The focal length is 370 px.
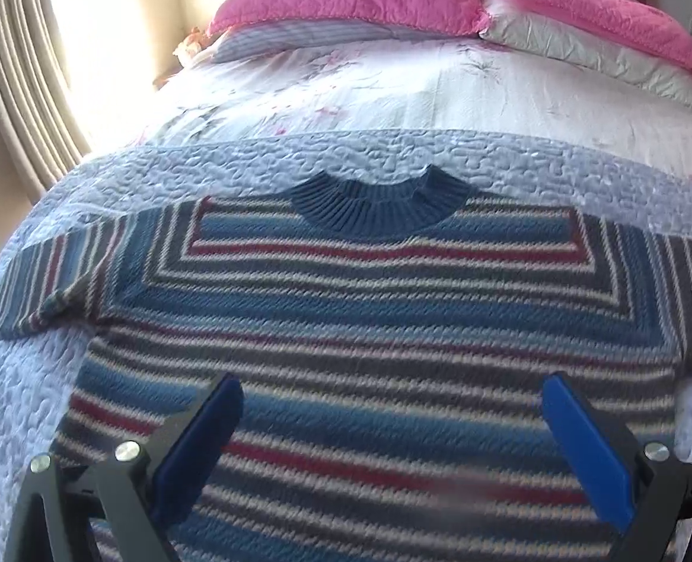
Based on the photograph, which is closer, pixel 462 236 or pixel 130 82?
pixel 462 236

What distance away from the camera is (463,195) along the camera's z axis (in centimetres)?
35.3

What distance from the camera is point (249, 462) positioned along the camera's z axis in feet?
0.74

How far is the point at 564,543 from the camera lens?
151 millimetres

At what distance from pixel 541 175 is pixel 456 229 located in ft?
0.47

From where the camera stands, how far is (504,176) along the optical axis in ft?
1.23

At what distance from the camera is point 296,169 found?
443mm

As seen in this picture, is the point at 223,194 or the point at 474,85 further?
the point at 474,85

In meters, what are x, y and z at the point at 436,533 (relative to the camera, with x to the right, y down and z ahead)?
(0.050, 0.155, 0.178)

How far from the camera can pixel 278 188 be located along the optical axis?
17.10 inches

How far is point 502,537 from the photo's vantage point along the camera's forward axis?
0.545ft

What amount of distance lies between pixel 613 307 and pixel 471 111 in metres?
0.35

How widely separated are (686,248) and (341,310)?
37.6cm

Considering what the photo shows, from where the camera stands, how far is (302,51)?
73.6cm

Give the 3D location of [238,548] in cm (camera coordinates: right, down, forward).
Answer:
(-7.8, 17.4, 18.6)

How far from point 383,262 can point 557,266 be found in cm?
15.8

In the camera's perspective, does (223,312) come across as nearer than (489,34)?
Yes
